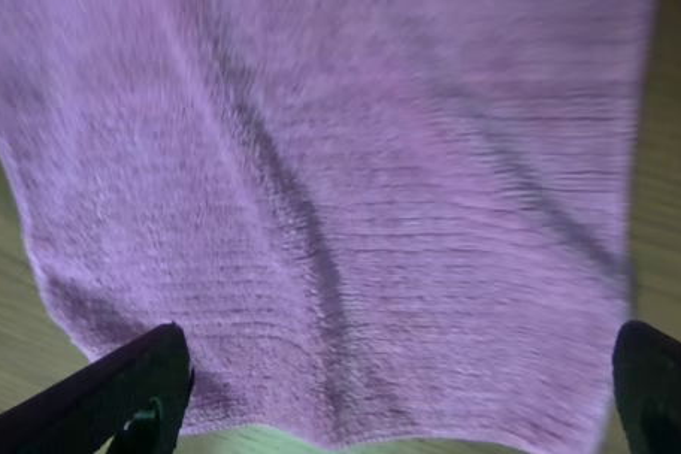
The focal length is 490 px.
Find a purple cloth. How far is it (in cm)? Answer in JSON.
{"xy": [303, 103], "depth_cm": 20.8}
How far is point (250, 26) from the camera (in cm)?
20.5
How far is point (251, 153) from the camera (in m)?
0.22
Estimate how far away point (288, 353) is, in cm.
24.0
